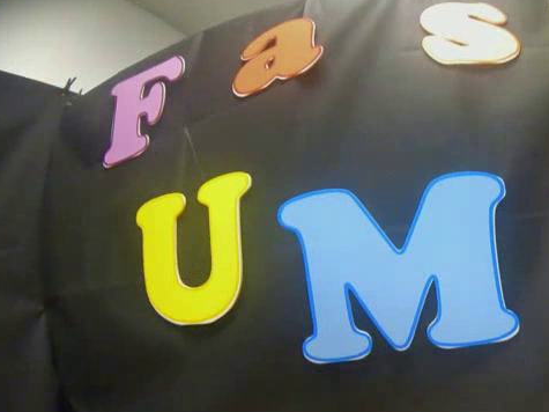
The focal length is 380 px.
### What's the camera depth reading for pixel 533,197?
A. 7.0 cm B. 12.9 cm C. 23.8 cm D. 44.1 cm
D. 44.1 cm

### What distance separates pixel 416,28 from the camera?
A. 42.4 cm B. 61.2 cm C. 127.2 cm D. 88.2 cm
B. 61.2 cm

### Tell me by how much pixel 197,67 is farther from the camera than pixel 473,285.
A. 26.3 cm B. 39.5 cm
B. 39.5 cm

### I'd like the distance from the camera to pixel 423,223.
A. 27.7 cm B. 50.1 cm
B. 50.1 cm

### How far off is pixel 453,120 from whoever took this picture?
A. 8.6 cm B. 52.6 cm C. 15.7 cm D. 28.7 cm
B. 52.6 cm

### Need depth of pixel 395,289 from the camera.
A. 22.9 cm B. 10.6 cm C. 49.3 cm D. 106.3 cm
C. 49.3 cm

